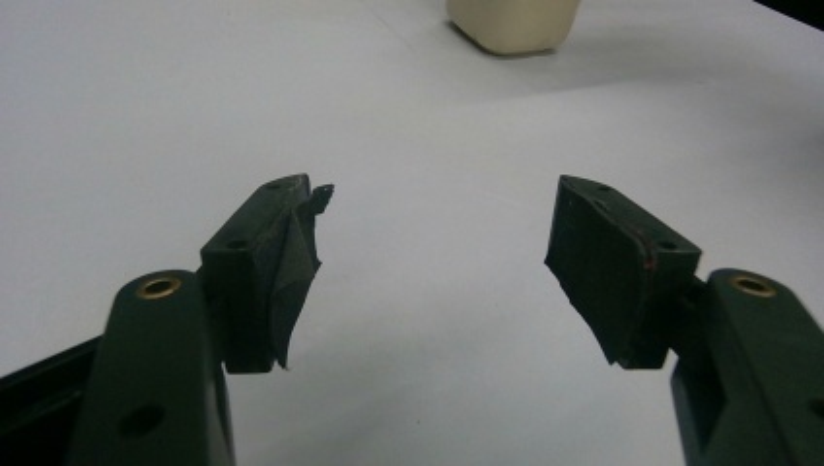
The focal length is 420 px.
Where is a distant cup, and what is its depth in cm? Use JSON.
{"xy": [510, 24], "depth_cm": 29.3}
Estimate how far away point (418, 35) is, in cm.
32.2
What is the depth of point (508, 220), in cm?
19.8
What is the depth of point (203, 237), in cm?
16.5
